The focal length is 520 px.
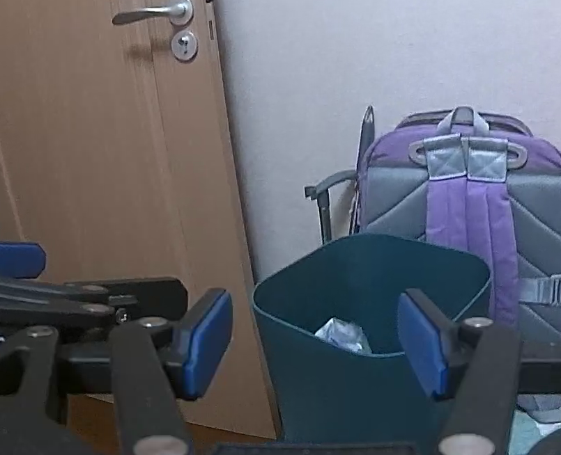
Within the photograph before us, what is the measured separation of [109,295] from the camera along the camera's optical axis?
161 millimetres

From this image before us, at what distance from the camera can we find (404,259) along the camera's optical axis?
0.66 m

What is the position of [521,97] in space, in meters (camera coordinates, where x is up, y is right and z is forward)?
(0.193, 0.365, 0.708)

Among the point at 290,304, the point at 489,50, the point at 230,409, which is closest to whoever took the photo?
the point at 290,304

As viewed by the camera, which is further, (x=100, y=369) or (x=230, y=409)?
(x=230, y=409)

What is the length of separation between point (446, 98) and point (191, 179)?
502mm

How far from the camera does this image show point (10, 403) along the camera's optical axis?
67 millimetres

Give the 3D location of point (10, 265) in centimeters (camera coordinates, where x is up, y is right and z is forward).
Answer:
(-2.1, -13.0, 22.5)

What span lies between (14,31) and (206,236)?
25.56 inches

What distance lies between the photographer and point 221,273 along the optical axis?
1.06 m

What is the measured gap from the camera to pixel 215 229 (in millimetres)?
1026

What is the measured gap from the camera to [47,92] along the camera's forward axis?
104.4 centimetres

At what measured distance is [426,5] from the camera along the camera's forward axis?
2.413 feet

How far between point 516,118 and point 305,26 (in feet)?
1.31

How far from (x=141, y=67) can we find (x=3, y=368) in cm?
94.5

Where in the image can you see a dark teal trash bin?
(369, 332)

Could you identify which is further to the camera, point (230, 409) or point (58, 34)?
point (230, 409)

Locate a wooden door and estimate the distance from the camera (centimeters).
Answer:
[83,54], 97.5 centimeters

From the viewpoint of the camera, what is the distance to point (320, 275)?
2.171ft
